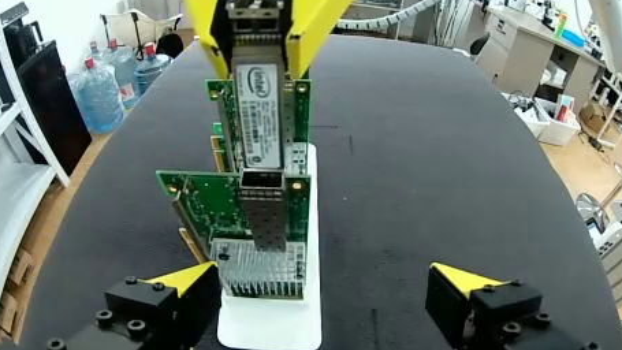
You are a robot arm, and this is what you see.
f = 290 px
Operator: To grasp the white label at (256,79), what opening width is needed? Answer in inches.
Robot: 0.5 inches or so.
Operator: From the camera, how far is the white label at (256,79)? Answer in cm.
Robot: 8.4 centimeters or so.
